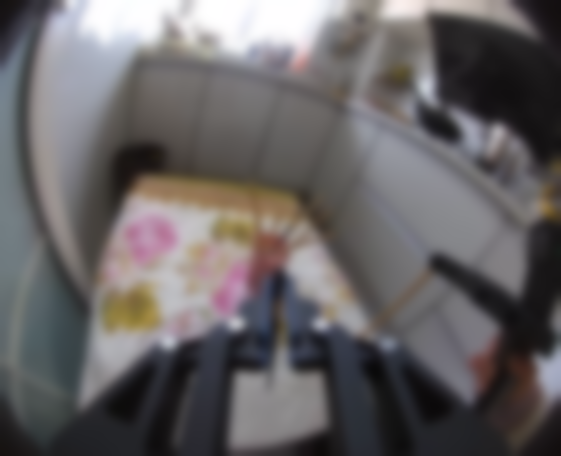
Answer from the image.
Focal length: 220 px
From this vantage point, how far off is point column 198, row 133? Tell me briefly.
I'd say 1.027 m.

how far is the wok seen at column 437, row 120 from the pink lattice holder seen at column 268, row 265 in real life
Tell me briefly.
About 1.023 m, straight-line.

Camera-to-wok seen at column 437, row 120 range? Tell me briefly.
0.735 m or so.

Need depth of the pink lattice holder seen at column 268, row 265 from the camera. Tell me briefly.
About 0.446 m from the camera.

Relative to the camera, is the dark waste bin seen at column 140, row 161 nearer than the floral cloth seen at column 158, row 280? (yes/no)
no

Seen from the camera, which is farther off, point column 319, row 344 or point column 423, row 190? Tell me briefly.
The more distant is point column 423, row 190.

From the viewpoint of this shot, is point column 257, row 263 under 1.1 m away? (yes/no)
yes

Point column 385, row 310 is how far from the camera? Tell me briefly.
The camera is 0.844 m from point column 385, row 310.

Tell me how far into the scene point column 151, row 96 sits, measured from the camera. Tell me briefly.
Estimated at 0.796 m.

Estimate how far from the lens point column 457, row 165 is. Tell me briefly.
It's roughly 0.536 m from the lens.

